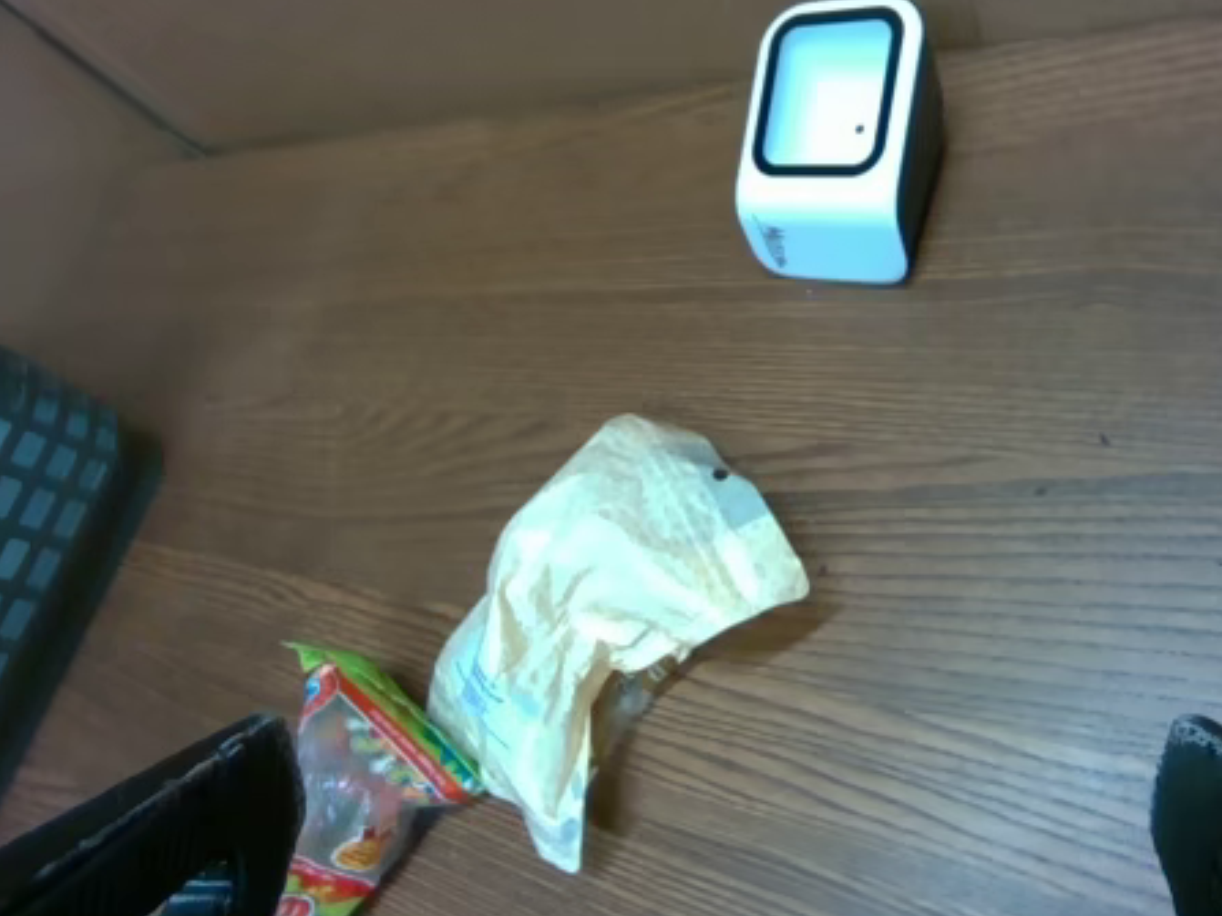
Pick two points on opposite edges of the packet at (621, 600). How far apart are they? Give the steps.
True size ≈ 18.2 cm
Endpoints: (481, 769), (728, 473)
Size in the image = √((728 - 481)² + (769 - 473)²) = 386 px
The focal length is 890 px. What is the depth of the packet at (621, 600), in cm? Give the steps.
Depth = focal length × true size / size in the image = 890 × 18.2 / 386 = 42.0 cm
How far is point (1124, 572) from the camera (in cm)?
36.8
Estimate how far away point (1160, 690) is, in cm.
34.4
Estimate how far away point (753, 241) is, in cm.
48.7
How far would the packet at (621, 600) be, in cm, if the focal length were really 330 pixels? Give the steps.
Depth = focal length × true size / size in the image = 330 × 18.2 / 386 = 15.6 cm
